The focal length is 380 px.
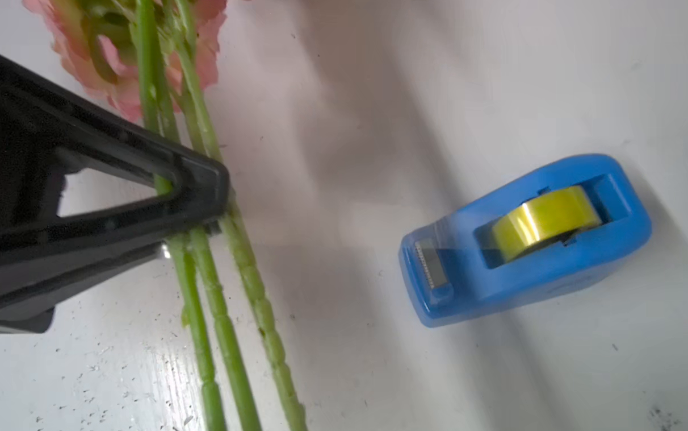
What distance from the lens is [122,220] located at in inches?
4.15

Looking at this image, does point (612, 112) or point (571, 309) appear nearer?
point (571, 309)

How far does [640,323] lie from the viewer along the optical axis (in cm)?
21.3

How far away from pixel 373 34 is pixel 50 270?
10.94 inches

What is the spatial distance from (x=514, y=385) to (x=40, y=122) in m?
0.24

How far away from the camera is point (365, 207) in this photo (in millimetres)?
262

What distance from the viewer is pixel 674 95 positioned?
0.26 meters

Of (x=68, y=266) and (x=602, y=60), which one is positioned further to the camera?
(x=602, y=60)

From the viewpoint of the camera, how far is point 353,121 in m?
0.29

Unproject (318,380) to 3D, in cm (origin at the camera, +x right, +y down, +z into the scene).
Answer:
(-1.6, 9.4, 22.5)

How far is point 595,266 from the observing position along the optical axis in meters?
0.19

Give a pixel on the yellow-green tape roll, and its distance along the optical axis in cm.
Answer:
[542, 220], 18.2 cm

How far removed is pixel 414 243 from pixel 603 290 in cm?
11.8

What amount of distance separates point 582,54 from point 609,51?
17 mm

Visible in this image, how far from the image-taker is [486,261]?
204mm

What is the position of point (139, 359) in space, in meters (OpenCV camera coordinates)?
(-0.137, 0.090, 0.245)

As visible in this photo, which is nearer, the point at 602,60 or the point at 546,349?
the point at 546,349

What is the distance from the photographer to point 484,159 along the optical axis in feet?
0.86
